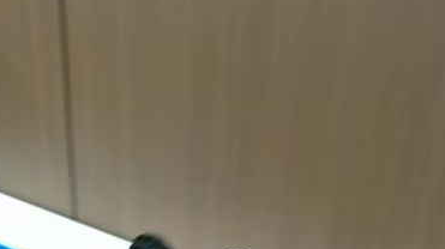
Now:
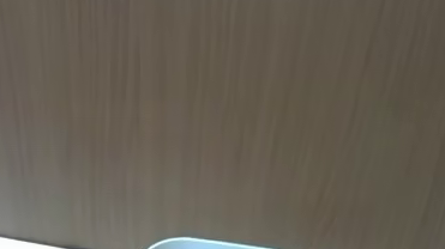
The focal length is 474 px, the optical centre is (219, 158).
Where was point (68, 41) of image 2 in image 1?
[361, 136]
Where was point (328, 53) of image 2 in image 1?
out of view
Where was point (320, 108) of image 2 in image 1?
out of view
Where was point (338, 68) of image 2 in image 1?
out of view
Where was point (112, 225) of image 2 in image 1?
out of view
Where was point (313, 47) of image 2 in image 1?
out of view
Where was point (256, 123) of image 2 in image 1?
out of view
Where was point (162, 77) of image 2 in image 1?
out of view
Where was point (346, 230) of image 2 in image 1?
out of view
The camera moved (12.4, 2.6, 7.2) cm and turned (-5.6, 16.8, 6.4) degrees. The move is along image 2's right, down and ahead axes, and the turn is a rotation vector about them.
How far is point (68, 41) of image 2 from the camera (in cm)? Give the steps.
Match in image 1: (361, 136)
Lens distortion: small
Without the rotation = (361, 136) rotated by (5.6, -16.8, -6.4) degrees = (213, 83)
Disparity in x = 213 - 68 = 145 px
Pixels from centre = 213 - 219 = -6 px
Depth = (focal length * move right - pixels from centre * move ahead) / disparity = (474 * 12.4 - (-6) * 7.2) / 145 = (5877.6 - (-43.2)) / 145 = 5920.8 / 145 = 40.8 cm
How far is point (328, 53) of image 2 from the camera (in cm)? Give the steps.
Match in image 1: out of view, so can't triangulate
Depth ≈ 37.5 cm
